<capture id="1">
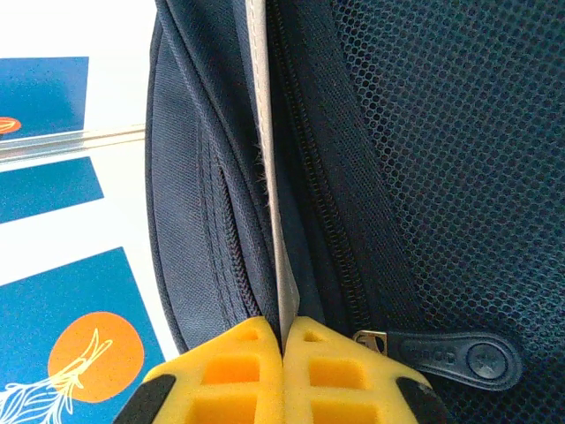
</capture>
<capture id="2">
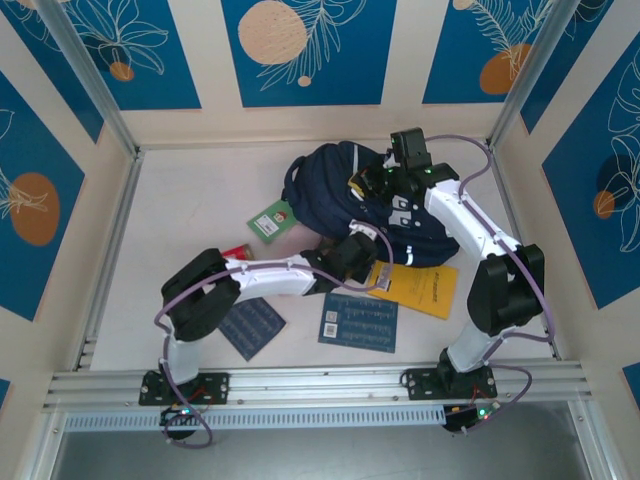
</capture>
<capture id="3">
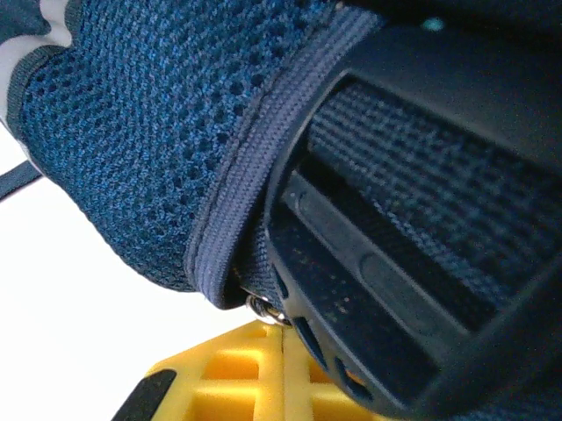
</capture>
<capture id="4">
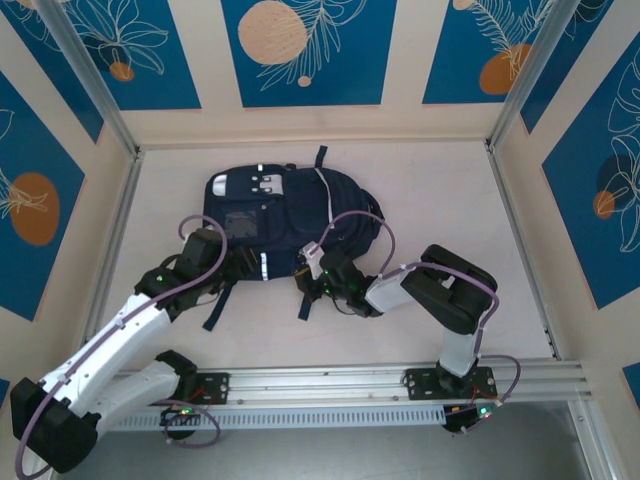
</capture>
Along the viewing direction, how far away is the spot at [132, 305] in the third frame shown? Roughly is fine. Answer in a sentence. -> The camera sees the spot at [132, 305] in the third frame shown at a depth of 14 cm.
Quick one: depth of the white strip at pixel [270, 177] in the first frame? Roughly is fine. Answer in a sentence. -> Looking through the camera, the white strip at pixel [270, 177] in the first frame is about 9 cm away.
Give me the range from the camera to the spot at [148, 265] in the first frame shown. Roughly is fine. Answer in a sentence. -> The depth of the spot at [148, 265] in the first frame shown is 74 cm.
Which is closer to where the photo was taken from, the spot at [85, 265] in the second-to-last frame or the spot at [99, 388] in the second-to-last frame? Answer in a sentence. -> From the camera's viewpoint, the closer of the spot at [85, 265] in the second-to-last frame and the spot at [99, 388] in the second-to-last frame is the spot at [99, 388] in the second-to-last frame.
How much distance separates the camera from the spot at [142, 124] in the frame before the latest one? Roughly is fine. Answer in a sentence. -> The distance from the camera to the spot at [142, 124] in the frame before the latest one is 6 cm.
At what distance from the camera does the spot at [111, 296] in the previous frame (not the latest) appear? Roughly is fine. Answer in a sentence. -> The image puts the spot at [111, 296] in the previous frame (not the latest) at a depth of 14 cm.
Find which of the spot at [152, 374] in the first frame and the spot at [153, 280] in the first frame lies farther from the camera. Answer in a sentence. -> Of the spot at [152, 374] in the first frame and the spot at [153, 280] in the first frame, the one with the larger depth is the spot at [153, 280] in the first frame.
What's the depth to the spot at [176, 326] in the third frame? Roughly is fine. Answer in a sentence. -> The depth of the spot at [176, 326] in the third frame is 13 cm.
